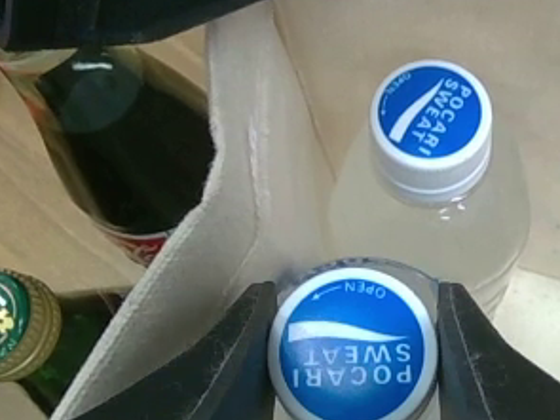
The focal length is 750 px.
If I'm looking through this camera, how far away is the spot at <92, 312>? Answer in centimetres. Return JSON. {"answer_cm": 23.8}
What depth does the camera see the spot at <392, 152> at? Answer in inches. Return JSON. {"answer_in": 6.9}
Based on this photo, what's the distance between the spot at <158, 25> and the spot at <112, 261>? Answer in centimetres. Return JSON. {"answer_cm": 30.6}
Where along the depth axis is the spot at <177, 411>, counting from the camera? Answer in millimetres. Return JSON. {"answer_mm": 89}
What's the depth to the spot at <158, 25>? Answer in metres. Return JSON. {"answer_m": 0.110}
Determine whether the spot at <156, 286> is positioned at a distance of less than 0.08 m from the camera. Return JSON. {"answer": false}
